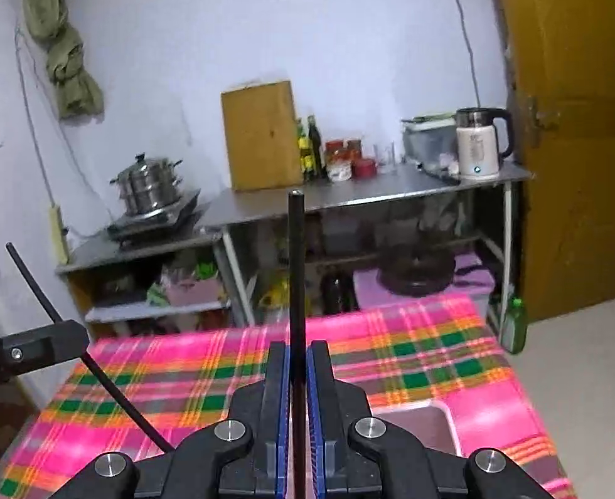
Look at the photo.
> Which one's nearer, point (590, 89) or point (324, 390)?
point (324, 390)
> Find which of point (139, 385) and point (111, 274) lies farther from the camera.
point (111, 274)
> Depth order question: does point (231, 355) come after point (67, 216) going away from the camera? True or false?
false
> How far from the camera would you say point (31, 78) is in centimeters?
121.1
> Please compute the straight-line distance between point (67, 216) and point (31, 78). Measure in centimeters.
64.6
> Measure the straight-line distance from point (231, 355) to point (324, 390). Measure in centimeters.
57.4
